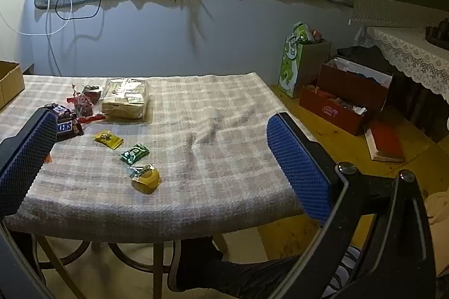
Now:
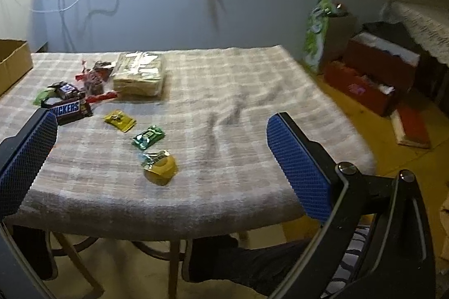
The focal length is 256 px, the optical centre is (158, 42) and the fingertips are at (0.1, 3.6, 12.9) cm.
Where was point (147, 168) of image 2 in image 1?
[134, 179]
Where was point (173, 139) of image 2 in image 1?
[156, 155]
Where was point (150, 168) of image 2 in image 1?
[138, 179]
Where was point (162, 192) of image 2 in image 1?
[148, 200]
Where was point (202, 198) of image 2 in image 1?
[183, 204]
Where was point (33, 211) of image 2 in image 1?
[33, 218]
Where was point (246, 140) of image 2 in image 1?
[220, 157]
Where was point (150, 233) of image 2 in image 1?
[138, 236]
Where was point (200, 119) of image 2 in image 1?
[180, 139]
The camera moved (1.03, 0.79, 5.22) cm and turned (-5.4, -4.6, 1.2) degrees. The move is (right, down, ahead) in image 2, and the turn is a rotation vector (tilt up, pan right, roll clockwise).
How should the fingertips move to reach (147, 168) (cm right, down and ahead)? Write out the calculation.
In image 1: (134, 179)
Lens distortion: too large to triangulate
Depth by eye ~ 26.9 cm
Right of the camera ~ -1.3 cm
Down from the camera ~ 14.5 cm
Offset = (right, down, depth) - fingertips = (-1.3, 14.5, 26.9) - (0.1, 3.6, 12.9) = (-1.4, 10.9, 14.0) cm
Would closing now pinch that exact spot? no
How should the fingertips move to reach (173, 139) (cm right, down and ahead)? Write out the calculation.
In image 1: (156, 155)
Lens distortion: too large to triangulate
Depth by eye ~ 33.6 cm
Right of the camera ~ 2.1 cm
Down from the camera ~ 13.3 cm
Offset = (right, down, depth) - fingertips = (2.1, 13.3, 33.6) - (0.1, 3.6, 12.9) = (2.0, 9.7, 20.7) cm
Would closing now pinch that exact spot? no
